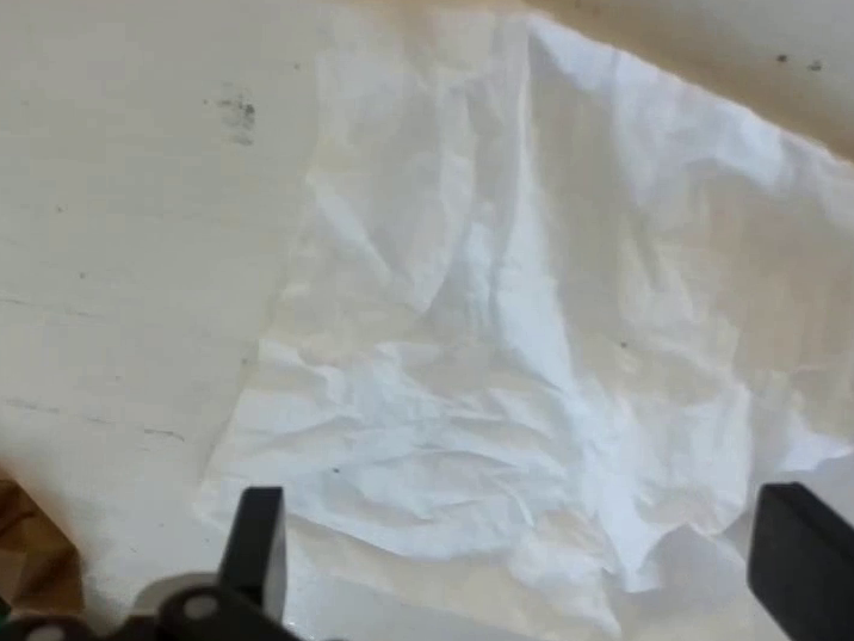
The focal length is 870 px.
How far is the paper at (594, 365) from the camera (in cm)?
25.8
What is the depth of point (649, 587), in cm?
30.8
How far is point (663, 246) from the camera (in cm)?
24.5
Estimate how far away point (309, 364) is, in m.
0.267
